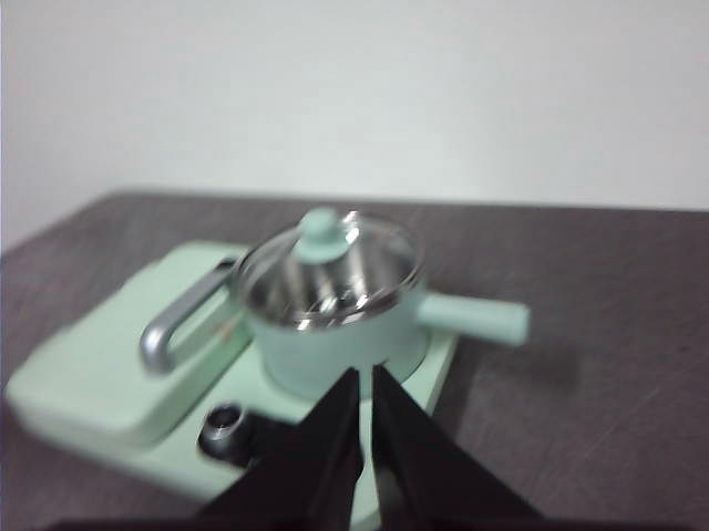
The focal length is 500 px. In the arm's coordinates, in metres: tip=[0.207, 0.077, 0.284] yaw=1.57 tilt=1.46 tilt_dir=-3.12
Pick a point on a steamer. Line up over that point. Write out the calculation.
Steamer: pixel (334, 315)
Going straight down, the gripper lands: below the picture
Error right in the picture ≈ -0.041 m
Error up in the picture ≈ 0.200 m
Picture right, in the arm's axes = (cos(yaw), sin(yaw)) = (cos(1.57), sin(1.57)) = (0.001, 1.000)
Picture up, in the arm's axes = (-sin(yaw), cos(yaw)) = (-1.000, 0.001)
Move = error right × picture right + error up × picture up = -0.041 × (0.001, 1.000) + 0.200 × (-1.000, 0.001) = (-0.200, -0.041) m
Target = tip + move = (0.207, 0.077) + (-0.200, -0.041) = (0.007, 0.036) m
Distance to move = √((-0.200)² + (-0.041)²) = 0.204 m
Lined up to begin with (within 0.02 m)? 0.204 ≥ 0.02, so no
